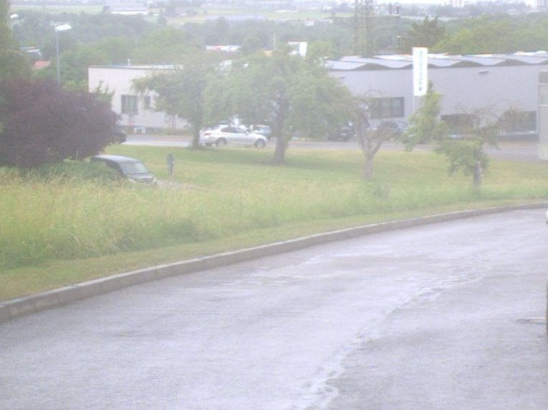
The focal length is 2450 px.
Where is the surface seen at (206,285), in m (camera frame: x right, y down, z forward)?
(-0.77, 0.92, 28.06)

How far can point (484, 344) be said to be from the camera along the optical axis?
1971 centimetres

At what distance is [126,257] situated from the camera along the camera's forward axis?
1224 inches

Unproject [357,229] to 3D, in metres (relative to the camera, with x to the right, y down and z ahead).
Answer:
(1.44, 0.43, 42.36)

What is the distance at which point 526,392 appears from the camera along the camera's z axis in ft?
51.7

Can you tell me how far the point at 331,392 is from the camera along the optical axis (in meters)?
16.0

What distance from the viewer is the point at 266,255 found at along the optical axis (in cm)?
3426

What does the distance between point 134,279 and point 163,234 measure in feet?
21.4

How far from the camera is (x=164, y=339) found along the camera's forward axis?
20.2 metres

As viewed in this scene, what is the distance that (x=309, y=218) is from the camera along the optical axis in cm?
4355

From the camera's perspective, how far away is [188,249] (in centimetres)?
3409

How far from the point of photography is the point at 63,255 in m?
28.3

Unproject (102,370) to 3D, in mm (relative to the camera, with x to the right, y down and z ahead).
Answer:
(-1185, 1136, 16950)
